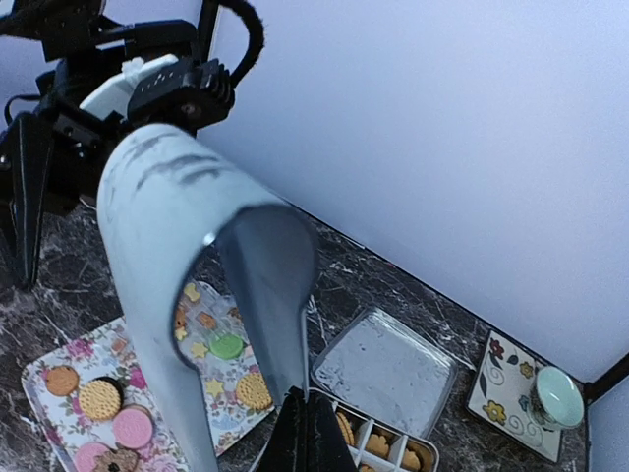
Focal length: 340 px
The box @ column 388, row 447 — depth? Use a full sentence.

In camera coordinates, the box @ column 388, row 447 has a depth of 13.3 inches.

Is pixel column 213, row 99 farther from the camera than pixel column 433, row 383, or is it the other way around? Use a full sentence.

Looking at pixel column 213, row 99 and pixel column 433, row 383, the one further back is pixel column 433, row 383.

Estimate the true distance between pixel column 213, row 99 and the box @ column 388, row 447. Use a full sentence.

The real-world distance between pixel column 213, row 99 and the box @ column 388, row 447 is approximately 15.6 inches.

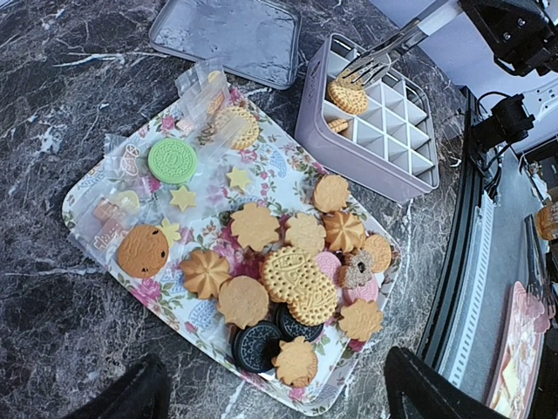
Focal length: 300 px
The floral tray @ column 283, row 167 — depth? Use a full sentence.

In camera coordinates, the floral tray @ column 283, row 167 has a depth of 12.1 inches.

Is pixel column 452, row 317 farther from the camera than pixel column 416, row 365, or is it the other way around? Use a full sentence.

Looking at pixel column 452, row 317 and pixel column 416, row 365, the one further back is pixel column 452, row 317.

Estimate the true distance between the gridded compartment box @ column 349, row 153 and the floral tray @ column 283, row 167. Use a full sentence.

The real-world distance between the gridded compartment box @ column 349, row 153 and the floral tray @ column 283, row 167 is approximately 2.7 inches.

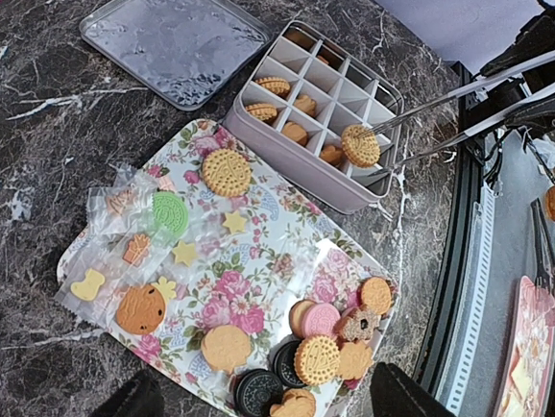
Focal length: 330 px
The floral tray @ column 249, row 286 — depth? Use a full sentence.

In camera coordinates, the floral tray @ column 249, row 286 has a depth of 11.6 inches.

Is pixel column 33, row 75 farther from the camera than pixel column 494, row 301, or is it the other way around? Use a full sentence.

Looking at pixel column 33, row 75 and pixel column 494, row 301, the one further back is pixel column 494, row 301.

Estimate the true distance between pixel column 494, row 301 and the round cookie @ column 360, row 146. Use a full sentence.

The real-world distance between pixel column 494, row 301 and the round cookie @ column 360, row 146 is approximately 14.9 inches.

